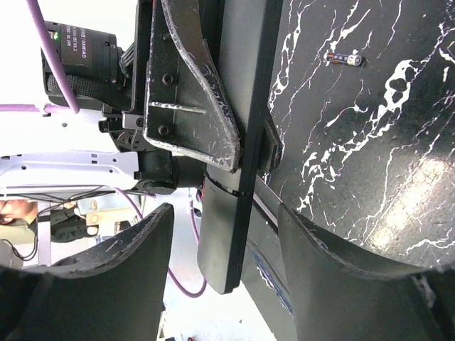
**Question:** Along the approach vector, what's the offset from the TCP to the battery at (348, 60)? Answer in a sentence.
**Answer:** It's 19.0 centimetres.

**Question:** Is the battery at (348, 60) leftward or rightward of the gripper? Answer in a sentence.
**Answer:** For the battery at (348, 60), it's right.

